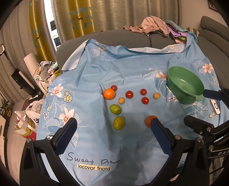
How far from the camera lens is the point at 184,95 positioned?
0.245m

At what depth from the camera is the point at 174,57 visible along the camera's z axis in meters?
0.502

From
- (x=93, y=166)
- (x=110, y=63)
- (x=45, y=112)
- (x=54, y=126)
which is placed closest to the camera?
(x=93, y=166)

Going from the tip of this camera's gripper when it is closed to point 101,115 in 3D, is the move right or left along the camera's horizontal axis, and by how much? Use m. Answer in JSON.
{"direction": "left", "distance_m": 0.041}

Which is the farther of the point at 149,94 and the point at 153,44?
the point at 153,44

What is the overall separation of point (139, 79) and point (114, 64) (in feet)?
0.664

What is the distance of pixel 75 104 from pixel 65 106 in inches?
1.81

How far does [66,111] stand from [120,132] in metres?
0.237

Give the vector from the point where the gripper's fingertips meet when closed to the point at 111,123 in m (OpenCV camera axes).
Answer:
(-0.012, 0.064, 0.148)

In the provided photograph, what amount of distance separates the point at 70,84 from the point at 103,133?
31.5 cm

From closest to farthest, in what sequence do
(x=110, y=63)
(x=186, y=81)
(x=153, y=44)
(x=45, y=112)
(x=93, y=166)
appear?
(x=93, y=166) → (x=45, y=112) → (x=186, y=81) → (x=110, y=63) → (x=153, y=44)

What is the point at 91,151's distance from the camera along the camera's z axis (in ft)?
0.705

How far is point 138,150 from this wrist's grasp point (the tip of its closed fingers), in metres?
0.156

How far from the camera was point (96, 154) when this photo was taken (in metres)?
0.208

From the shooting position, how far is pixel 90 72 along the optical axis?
19.50 inches

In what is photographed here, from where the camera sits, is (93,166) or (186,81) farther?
(186,81)

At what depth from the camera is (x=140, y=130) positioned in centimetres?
25.2

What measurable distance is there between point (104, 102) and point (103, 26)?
0.924 metres

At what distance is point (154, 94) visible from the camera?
0.328 m

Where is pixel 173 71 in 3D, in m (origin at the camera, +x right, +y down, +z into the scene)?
(0.292, -0.111, 0.355)

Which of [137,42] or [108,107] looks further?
[137,42]

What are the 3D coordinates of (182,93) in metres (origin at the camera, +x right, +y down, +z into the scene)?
(0.248, 0.001, 0.250)

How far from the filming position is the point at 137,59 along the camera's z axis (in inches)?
22.68

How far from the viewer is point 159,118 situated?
26.9cm

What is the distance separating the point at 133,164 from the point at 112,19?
119.8 centimetres

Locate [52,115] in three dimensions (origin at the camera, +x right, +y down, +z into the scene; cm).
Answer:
(-27.6, 9.8, 30.6)

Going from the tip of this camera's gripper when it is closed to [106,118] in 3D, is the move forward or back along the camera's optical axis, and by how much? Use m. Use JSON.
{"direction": "forward", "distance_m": 0.140}
